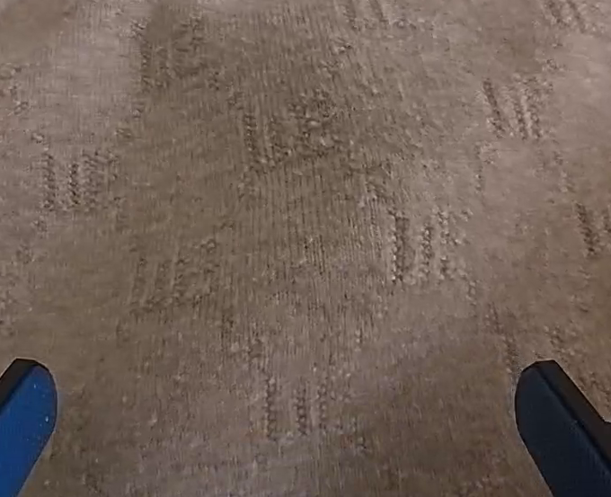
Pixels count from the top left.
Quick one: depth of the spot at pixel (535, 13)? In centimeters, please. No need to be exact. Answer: Close to 15 centimeters.
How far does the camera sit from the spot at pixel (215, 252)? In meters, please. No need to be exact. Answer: Close to 0.13 meters.
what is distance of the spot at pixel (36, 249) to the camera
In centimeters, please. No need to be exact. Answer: That's 14 centimeters.
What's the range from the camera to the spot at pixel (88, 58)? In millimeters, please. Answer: Looks like 157 millimeters.
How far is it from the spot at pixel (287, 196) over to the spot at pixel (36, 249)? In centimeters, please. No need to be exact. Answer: Roughly 7 centimeters.
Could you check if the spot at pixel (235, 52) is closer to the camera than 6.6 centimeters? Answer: Nope.
